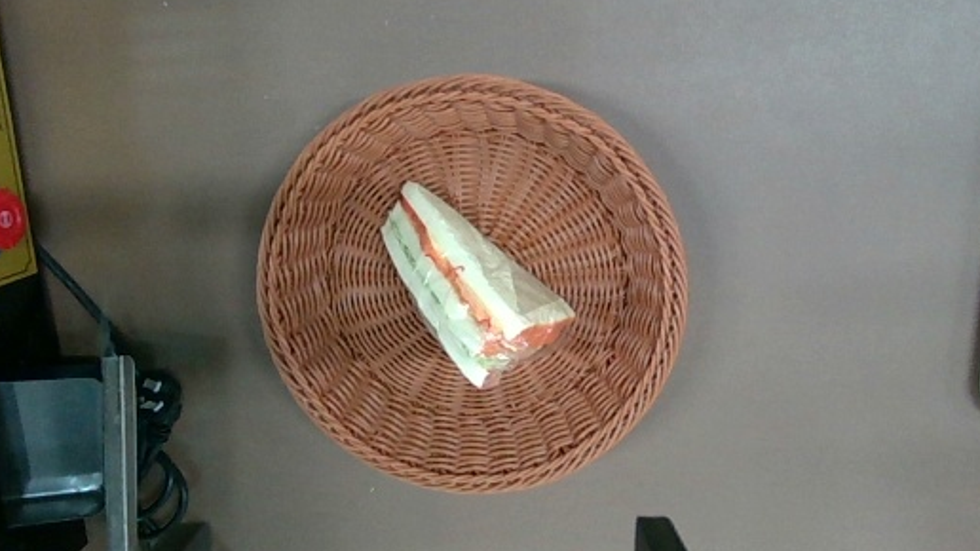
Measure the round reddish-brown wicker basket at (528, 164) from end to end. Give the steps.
True size ≈ 29.1 cm
Endpoints: (259, 283), (686, 283)
Size in pixels = 686 − 259 = 427 px
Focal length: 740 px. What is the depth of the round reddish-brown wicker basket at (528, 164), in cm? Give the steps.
Depth = focal length × true size ÷ size in pixels = 740 × 29.1 ÷ 427 = 50.4 cm
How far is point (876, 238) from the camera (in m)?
0.542
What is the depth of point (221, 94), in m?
0.537
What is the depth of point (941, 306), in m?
0.550
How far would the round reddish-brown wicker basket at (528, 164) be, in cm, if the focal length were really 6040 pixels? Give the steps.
Depth = focal length × true size ÷ size in pixels = 6040 × 29.1 ÷ 427 = 411.6 cm
